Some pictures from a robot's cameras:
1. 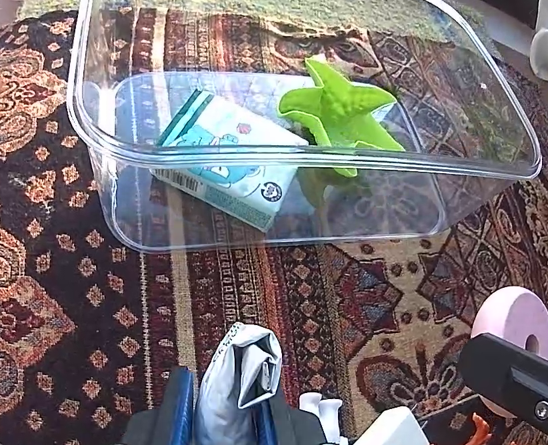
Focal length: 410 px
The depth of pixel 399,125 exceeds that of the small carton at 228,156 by 6 inches.
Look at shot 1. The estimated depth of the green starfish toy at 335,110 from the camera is 10 inches.
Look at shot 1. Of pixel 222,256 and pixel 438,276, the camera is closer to pixel 222,256.
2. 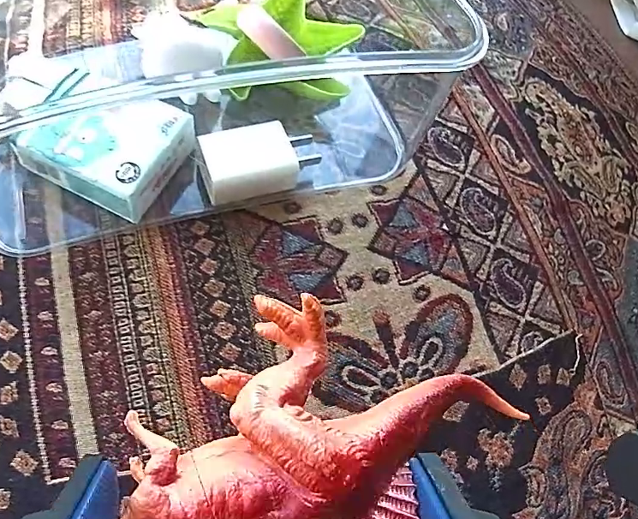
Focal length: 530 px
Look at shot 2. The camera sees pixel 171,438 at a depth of 8 inches.
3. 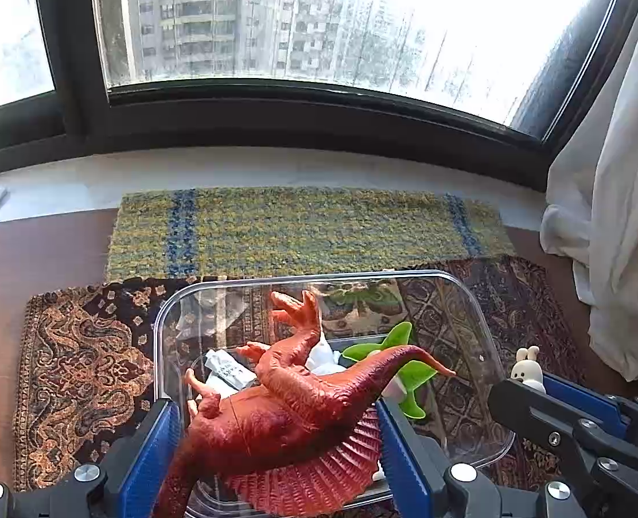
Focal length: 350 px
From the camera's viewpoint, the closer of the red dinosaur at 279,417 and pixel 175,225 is the red dinosaur at 279,417.
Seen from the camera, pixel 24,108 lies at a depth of 14 inches.
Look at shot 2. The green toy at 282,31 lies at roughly 10 inches from the camera.
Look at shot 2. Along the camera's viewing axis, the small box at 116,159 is 9 inches out.
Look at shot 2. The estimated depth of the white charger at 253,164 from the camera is 9 inches.
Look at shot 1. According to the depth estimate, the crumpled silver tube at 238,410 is 4 inches from the camera.
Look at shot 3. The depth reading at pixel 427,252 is 16 inches.
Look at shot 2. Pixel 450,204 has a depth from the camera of 11 inches.
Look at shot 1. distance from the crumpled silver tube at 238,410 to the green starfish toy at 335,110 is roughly 8 inches
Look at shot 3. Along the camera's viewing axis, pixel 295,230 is 15 inches out.
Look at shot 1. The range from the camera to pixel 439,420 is 8 inches.
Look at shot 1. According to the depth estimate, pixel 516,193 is 12 inches from the camera.
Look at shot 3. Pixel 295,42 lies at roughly 16 inches from the camera.
